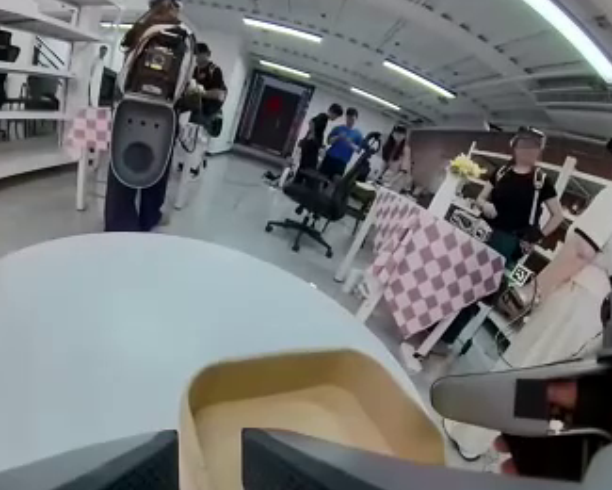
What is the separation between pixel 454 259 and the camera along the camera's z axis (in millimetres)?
1482

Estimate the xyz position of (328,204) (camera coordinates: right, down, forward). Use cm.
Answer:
(20.0, -35.2, 258.1)

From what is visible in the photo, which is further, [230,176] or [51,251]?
[230,176]

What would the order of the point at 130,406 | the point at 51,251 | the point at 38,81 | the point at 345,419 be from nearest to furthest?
the point at 130,406, the point at 345,419, the point at 51,251, the point at 38,81

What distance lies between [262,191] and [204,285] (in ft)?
13.740

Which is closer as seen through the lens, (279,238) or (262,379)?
(262,379)

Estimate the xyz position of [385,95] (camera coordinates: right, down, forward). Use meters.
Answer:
(1.756, -3.102, 6.014)

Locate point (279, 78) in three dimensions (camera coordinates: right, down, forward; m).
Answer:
(-0.377, -3.564, 5.884)

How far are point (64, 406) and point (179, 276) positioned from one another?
8.37 inches

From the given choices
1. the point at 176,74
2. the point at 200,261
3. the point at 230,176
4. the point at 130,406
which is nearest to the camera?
the point at 130,406

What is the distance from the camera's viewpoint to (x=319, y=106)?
6.204 metres

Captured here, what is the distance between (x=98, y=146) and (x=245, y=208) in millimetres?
1814

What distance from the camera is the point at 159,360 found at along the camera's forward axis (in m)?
0.204

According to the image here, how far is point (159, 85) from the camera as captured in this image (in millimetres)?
1236

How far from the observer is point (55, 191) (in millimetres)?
1780

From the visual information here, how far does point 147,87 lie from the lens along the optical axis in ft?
3.980

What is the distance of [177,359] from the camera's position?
21.5cm

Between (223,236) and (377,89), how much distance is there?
5405 millimetres

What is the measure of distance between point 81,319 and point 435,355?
2.164 meters

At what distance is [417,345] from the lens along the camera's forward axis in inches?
73.03

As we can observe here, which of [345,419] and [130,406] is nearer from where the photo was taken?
[130,406]

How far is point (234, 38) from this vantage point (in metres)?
4.895

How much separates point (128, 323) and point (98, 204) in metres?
2.209
